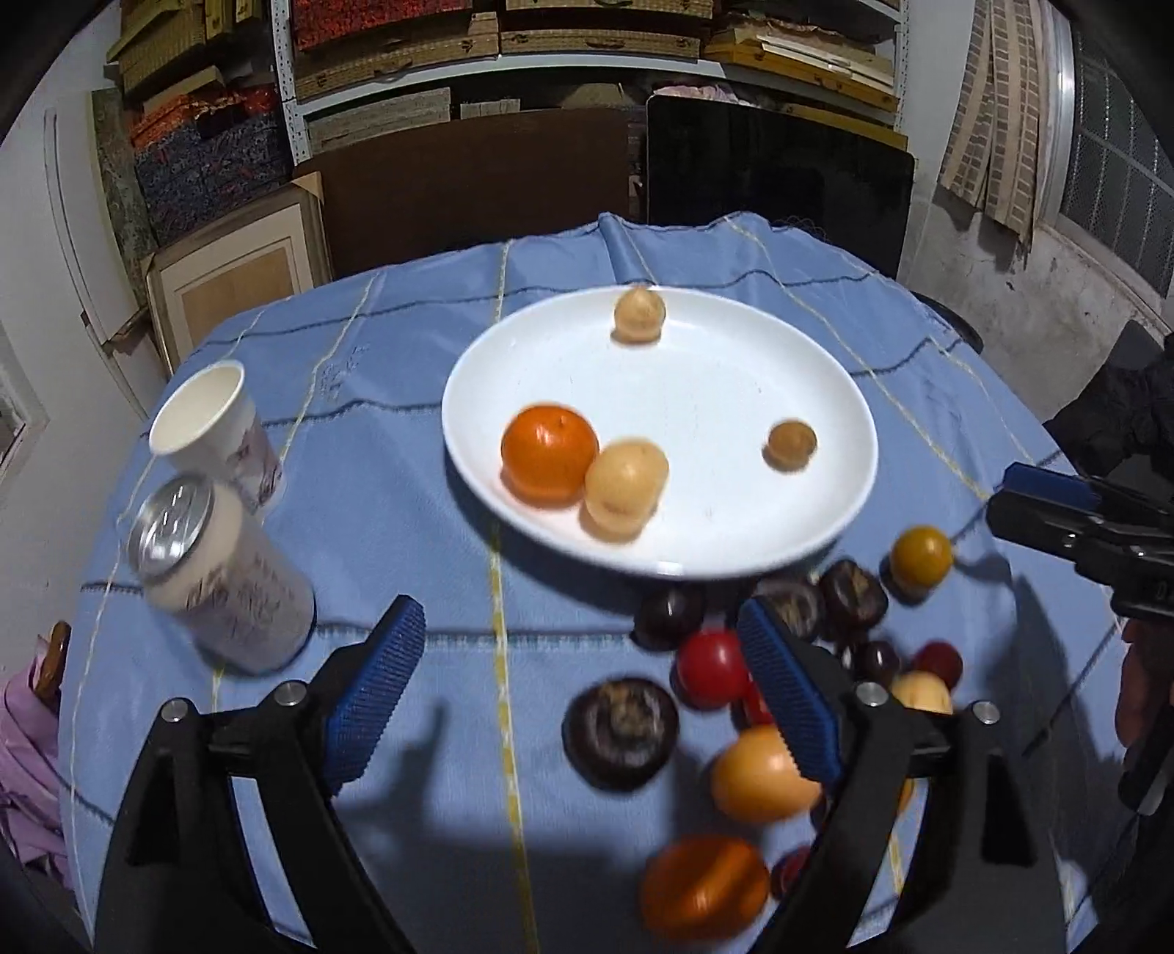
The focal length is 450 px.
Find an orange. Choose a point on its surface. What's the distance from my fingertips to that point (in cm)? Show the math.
Where the fingertips would meet: at (579, 601), depth ≈ 13.1 cm
Orange: at (548, 445), depth ≈ 20.4 cm
Forward = object depth - fingertip depth = 20.4 - 13.1 = 7.3 cm
Right of the fingertips ≈ -1.4 cm
Down from the fingertips ≈ -5.2 cm
Total distance = √(forward² + right² + down²) = √(7.3² + (-1.4)² + (-5.2)²) = 9.1 cm
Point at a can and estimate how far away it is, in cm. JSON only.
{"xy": [205, 561], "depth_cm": 12.4}
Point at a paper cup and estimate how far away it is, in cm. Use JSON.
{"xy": [205, 428], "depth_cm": 16.9}
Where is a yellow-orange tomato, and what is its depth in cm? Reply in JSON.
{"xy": [756, 783], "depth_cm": 12.0}
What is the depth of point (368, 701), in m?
0.078
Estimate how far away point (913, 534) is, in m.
0.185
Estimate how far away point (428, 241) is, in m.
1.034
